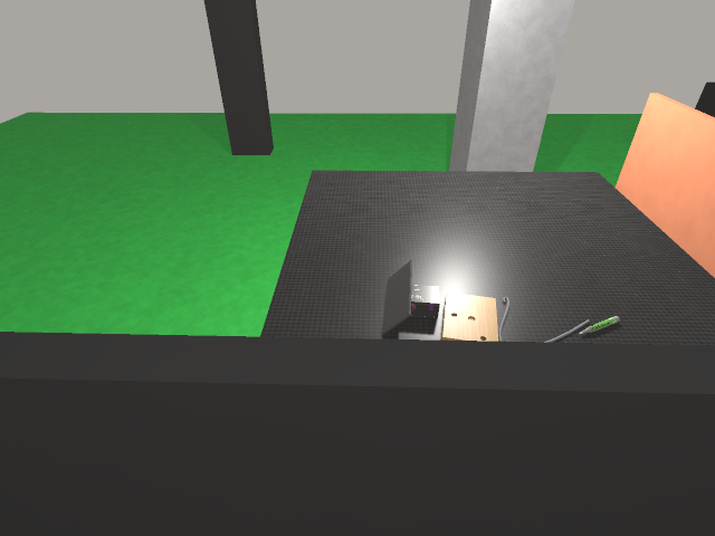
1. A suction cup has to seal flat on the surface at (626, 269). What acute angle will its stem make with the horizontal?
Around 90°
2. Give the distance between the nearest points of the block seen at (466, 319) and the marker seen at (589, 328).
Around 151 millimeters
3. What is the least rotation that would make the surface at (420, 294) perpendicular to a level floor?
Around 90°
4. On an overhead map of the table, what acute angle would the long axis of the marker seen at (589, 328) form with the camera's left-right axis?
Around 24°
